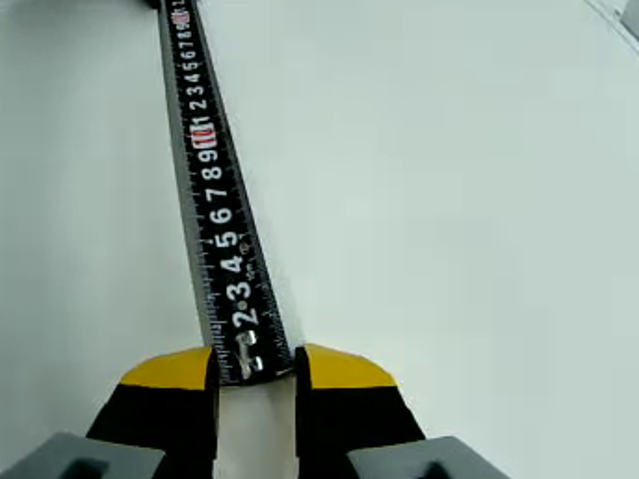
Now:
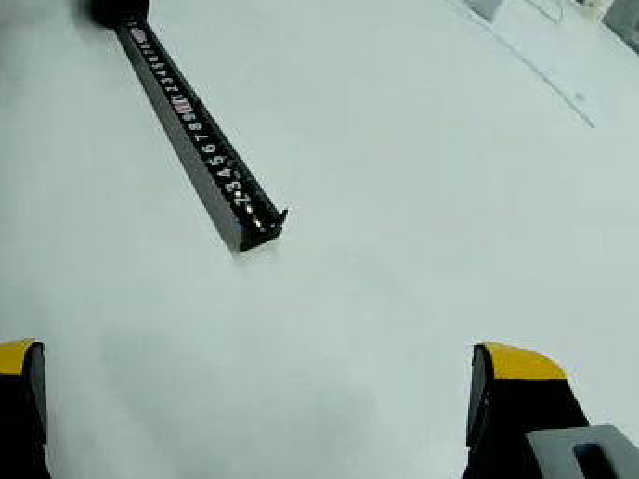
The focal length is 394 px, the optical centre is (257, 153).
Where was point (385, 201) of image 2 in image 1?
[478, 329]
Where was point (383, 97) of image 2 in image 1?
[511, 147]
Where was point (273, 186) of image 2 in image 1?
[316, 284]
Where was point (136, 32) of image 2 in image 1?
[179, 13]
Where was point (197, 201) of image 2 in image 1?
[199, 288]
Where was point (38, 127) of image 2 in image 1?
[36, 137]
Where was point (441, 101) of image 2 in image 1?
[585, 160]
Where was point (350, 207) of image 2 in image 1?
[424, 334]
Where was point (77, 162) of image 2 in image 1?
[64, 196]
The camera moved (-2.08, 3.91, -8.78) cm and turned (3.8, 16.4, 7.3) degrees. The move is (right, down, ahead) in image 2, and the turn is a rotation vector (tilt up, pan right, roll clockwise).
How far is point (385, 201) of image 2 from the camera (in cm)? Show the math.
Same point in image 1: (478, 329)
Lens distortion: too large to triangulate
Depth by eye ≈ 22.9 cm
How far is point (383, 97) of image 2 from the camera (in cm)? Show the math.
Same point in image 1: (511, 147)
Lens distortion: too large to triangulate
Depth by eye ≈ 29.1 cm
